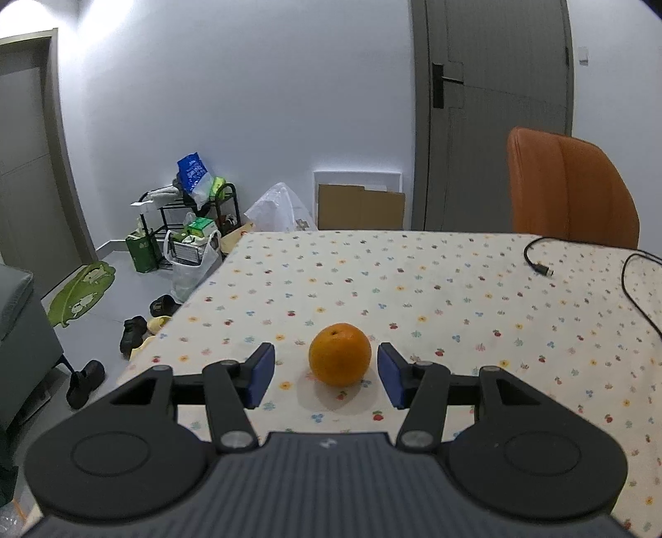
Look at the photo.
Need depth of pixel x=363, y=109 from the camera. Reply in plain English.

It's roughly 134 centimeters from the lens.

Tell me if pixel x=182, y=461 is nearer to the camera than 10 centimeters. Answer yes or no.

Yes.

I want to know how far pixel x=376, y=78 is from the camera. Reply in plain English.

125 centimeters from the camera.

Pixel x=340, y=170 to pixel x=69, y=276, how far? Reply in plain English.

Looks like 225 centimeters.

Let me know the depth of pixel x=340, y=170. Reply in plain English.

151 centimeters or so.

